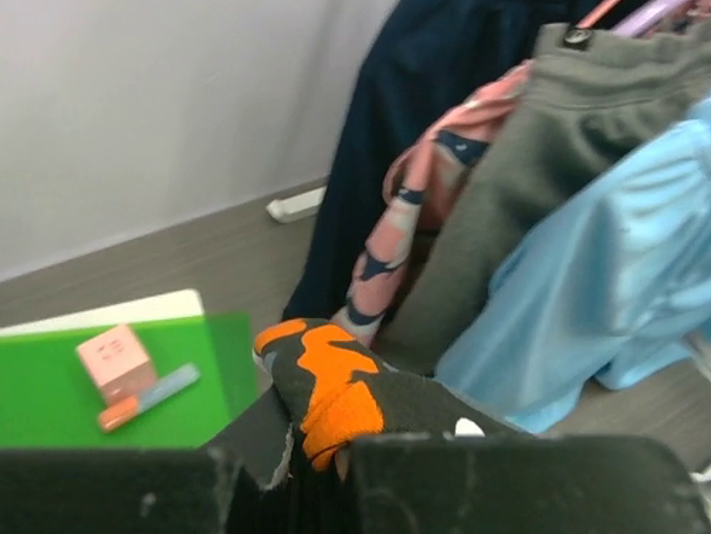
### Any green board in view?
Yes

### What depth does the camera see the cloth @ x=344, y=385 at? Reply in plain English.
I'd say 0.093 meters.

